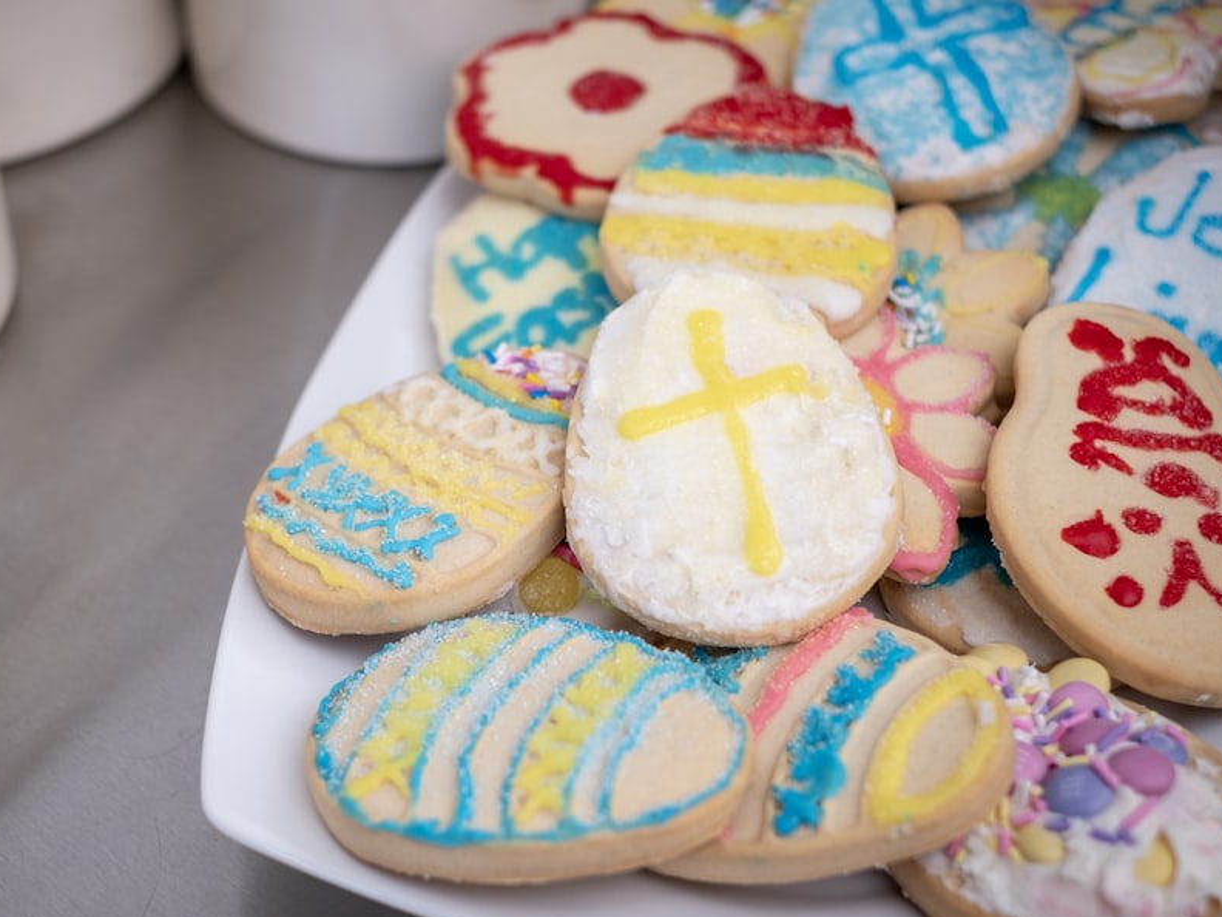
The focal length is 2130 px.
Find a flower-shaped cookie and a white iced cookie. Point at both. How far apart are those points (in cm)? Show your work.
Flower-shaped cookie: pixel (929, 434), depth ~ 44.5 cm
White iced cookie: pixel (725, 465), depth ~ 41.7 cm
Gap across the image ~ 4.6 cm
Depth gap = 44.5 - 41.7 = 2.8 cm
Distance = sqrt(gap across the image**2 + depth gap**2) = sqrt(4.6**2 + 2.8**2) = 5.4 cm
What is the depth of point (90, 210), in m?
0.559
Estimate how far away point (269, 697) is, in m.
0.415
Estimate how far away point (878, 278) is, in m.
0.461
